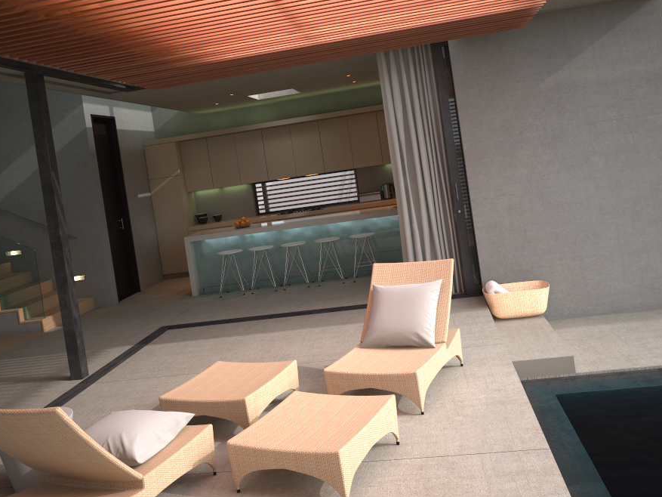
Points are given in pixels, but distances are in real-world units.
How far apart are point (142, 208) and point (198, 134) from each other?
1.65m

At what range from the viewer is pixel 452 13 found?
5292 mm

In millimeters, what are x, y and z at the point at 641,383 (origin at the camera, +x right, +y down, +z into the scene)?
(2394, 1027, 5336)

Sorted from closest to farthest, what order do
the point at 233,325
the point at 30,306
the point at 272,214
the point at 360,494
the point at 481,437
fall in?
the point at 360,494
the point at 481,437
the point at 233,325
the point at 30,306
the point at 272,214

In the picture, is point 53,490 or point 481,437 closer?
point 53,490

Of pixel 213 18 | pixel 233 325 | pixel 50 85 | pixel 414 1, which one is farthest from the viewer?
pixel 233 325

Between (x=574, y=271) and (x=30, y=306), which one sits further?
(x=30, y=306)

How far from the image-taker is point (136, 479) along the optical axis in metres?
3.45

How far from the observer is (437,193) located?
770cm

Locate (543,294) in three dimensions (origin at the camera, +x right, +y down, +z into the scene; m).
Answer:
(2.16, 0.46, 6.91)

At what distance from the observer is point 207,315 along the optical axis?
28.2 feet

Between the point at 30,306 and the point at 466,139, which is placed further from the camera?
the point at 30,306

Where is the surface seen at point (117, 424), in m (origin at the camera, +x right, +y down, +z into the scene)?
(-1.19, 0.97, 3.81)

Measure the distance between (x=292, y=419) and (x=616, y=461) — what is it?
1975 millimetres

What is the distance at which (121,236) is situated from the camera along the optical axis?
11106 millimetres

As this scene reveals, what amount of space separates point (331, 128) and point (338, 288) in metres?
3.77

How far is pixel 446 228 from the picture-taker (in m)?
7.84

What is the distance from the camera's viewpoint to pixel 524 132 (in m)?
7.10

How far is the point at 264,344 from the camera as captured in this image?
684cm

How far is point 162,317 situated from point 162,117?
16.8ft

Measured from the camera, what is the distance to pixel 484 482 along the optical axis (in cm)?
356

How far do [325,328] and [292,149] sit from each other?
5.45 metres

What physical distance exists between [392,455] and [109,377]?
3.48m
